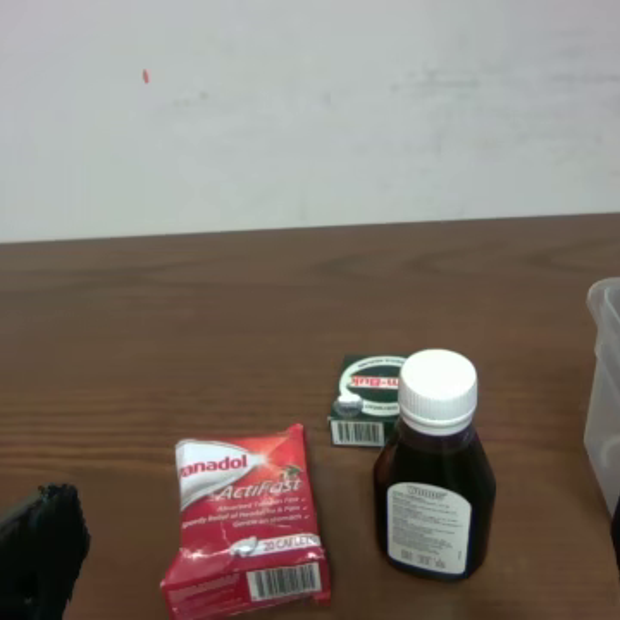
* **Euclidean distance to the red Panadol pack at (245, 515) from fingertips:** 171 mm
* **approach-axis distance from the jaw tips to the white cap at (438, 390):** 102 mm
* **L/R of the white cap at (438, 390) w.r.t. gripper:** Right
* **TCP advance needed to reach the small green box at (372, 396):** 204 mm
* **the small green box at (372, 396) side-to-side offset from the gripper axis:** 22 mm to the right
